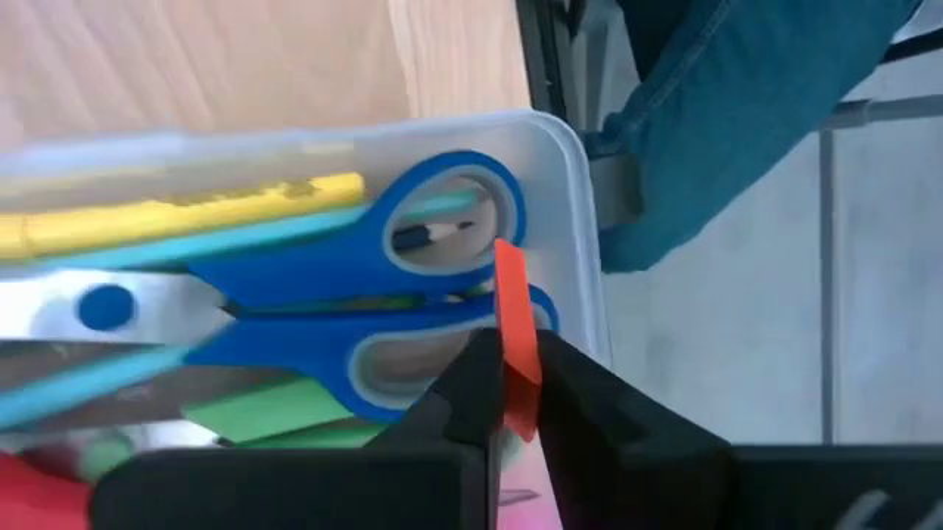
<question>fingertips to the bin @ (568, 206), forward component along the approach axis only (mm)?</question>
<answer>42</answer>
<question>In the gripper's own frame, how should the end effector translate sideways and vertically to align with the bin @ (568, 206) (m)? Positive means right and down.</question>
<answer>(0.017, -0.025)</answer>
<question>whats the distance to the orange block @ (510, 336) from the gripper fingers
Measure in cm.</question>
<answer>1.2</answer>
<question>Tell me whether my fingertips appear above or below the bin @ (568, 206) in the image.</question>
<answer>below</answer>
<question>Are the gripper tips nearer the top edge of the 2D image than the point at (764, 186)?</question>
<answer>no</answer>
